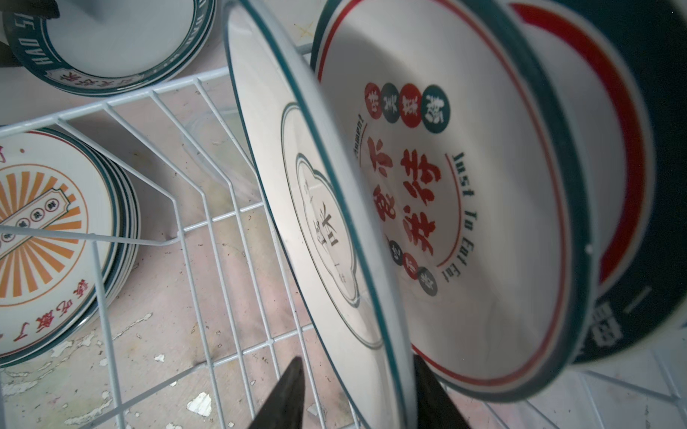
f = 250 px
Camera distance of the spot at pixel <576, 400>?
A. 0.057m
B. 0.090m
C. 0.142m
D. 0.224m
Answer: D. 0.224m
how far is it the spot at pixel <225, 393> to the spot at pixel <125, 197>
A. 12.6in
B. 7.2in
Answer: B. 7.2in
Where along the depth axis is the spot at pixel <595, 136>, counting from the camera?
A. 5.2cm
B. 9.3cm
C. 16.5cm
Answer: B. 9.3cm
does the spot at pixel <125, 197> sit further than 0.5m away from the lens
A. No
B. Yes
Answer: A. No
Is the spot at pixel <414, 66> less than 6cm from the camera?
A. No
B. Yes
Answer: A. No
